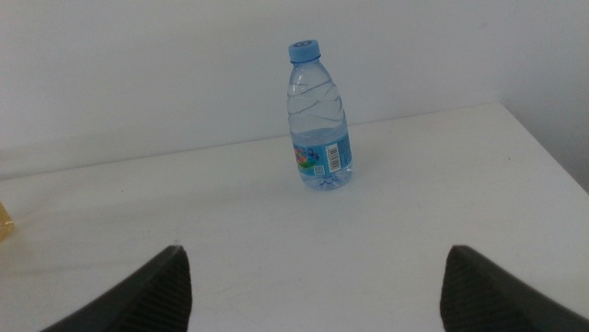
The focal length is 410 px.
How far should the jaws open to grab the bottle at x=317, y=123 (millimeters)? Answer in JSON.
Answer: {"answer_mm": 62}
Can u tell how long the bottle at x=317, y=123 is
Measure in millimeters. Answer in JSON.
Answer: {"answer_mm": 167}
